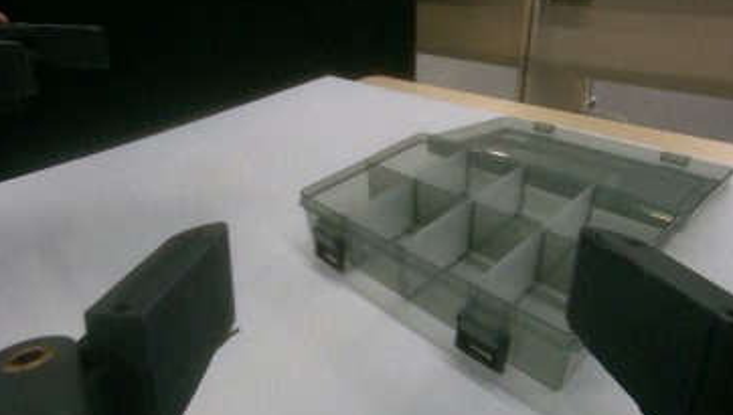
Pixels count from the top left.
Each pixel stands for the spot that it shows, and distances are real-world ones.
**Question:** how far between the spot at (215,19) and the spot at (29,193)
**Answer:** 54.5 cm

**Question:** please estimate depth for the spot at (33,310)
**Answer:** 28.4 cm

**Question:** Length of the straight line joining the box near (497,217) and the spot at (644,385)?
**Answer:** 19.3 cm

